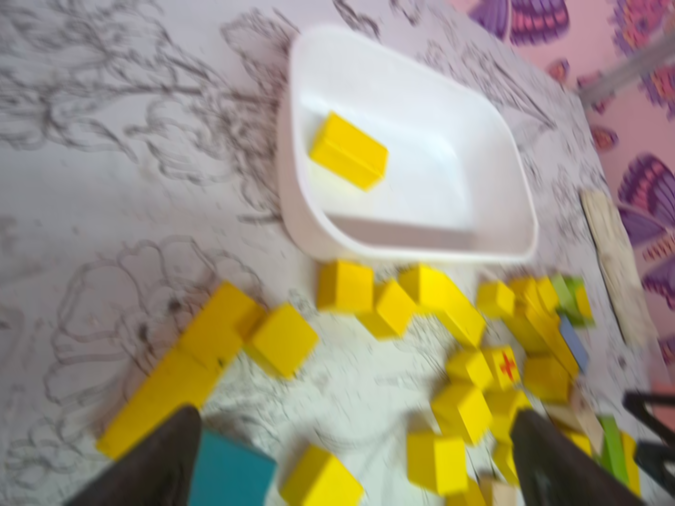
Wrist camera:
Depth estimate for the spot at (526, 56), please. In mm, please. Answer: 595 millimetres.
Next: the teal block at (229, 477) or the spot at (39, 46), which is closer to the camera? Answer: The teal block at (229, 477) is the nearer one.
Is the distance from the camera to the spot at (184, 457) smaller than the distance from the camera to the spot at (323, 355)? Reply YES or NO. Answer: YES
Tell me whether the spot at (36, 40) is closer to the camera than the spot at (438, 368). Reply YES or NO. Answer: YES
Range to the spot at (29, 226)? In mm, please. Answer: 172 millimetres from the camera.
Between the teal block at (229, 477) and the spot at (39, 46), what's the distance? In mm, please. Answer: About 251 millimetres apart.
